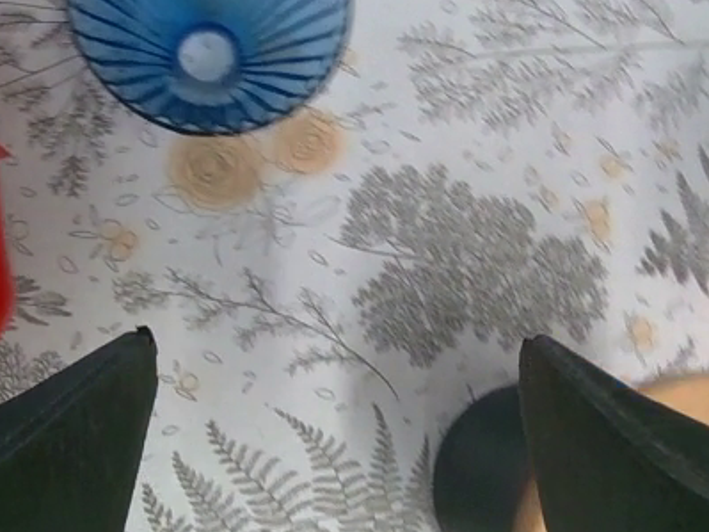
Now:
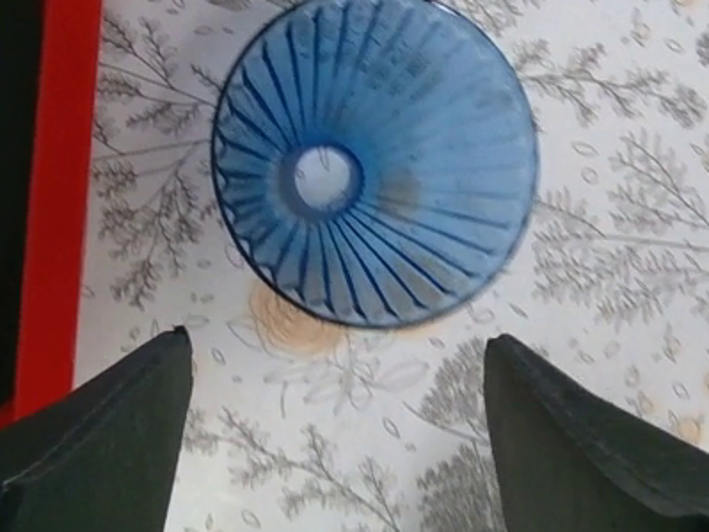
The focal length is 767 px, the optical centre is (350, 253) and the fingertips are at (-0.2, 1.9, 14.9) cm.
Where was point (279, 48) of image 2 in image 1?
out of view
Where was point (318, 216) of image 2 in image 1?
[217, 89]
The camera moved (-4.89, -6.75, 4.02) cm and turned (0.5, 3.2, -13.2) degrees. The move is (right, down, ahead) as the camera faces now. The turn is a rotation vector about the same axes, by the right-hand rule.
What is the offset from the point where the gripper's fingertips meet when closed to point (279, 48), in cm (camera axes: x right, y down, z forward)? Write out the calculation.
Same point in image 1: out of view, so can't triangulate
Depth by eye ≈ 21.3 cm
Right of the camera = (x - centre x) × depth / focal length = (279 - 350) × 21.3 / 767 = -2.0 cm
Down from the camera = (y - centre y) × depth / focal length = (48 - 253) × 21.3 / 767 = -5.7 cm
Offset = (right, down, depth) - fingertips = (-2.0, -5.7, 21.3) - (-0.2, 1.9, 14.9) = (-1.8, -7.6, 6.4) cm
Between the fingers? no
